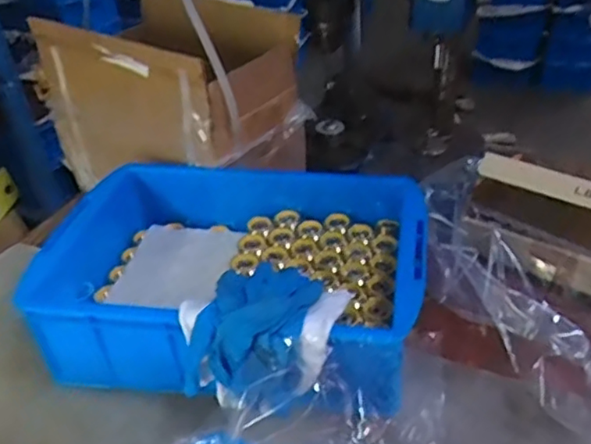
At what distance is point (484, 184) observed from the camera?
66.4 centimetres

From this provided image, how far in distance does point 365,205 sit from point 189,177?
0.21 m

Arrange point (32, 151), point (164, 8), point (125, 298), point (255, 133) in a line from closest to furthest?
1. point (125, 298)
2. point (255, 133)
3. point (164, 8)
4. point (32, 151)

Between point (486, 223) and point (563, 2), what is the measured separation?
4.692ft

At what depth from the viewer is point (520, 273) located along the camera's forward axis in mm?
631

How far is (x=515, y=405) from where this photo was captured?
0.54 metres

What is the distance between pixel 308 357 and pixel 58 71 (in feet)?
1.67

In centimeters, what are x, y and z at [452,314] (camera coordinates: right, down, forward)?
(16.2, 9.6, 62.2)

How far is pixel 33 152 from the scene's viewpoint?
4.654 ft

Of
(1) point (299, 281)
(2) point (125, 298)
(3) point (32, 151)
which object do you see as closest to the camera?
(1) point (299, 281)

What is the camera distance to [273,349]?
47.0cm

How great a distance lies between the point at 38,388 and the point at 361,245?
349mm

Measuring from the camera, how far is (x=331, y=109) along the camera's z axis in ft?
3.02

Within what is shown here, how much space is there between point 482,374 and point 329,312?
7.08 inches

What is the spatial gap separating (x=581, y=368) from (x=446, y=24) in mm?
388

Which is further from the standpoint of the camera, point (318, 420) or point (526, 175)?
point (526, 175)

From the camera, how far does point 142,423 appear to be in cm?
55.5

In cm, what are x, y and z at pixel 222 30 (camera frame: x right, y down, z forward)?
(-9.1, -24.1, 77.4)

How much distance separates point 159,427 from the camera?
21.88 inches

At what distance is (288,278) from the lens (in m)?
0.55

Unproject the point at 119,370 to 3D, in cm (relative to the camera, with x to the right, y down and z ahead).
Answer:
(-16.3, 13.8, 57.5)
